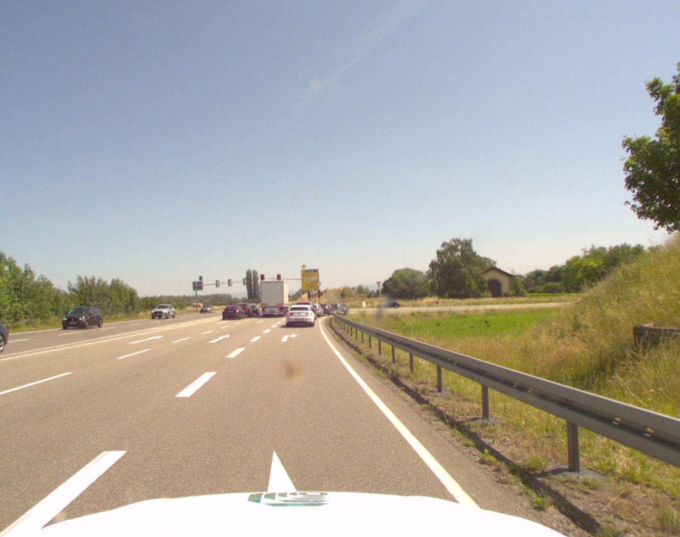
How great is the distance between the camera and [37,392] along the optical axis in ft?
26.8

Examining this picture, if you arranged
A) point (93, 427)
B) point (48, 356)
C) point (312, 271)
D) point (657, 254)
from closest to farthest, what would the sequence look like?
point (93, 427), point (48, 356), point (657, 254), point (312, 271)

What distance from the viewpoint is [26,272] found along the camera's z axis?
3760 cm

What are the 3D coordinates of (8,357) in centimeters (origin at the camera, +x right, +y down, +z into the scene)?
(-1044, 272, 1403)

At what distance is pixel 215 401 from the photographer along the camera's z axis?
7.48 meters

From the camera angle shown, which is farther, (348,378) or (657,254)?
(657,254)

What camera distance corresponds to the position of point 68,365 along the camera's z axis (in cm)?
1206

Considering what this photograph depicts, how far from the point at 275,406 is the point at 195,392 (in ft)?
6.72

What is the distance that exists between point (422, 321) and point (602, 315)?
173 feet

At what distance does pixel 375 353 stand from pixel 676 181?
7.77 meters

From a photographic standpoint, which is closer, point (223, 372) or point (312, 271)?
point (223, 372)

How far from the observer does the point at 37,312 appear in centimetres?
3587

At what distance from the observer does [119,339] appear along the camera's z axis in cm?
2121

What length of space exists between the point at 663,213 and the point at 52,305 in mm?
44307

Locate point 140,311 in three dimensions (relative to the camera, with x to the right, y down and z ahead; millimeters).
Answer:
(-25417, 5336, 58875)

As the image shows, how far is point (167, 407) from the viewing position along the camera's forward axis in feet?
22.9

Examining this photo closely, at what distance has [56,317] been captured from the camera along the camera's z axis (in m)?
40.4

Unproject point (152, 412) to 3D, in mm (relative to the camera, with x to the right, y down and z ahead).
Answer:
(-2761, 2049, 6721)

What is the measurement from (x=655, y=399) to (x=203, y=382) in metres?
7.19

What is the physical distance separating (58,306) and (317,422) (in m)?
43.1

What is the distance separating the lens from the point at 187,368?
11397 millimetres

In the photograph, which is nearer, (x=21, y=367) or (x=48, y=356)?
(x=21, y=367)

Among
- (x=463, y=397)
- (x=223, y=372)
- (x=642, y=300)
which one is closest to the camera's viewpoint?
(x=463, y=397)
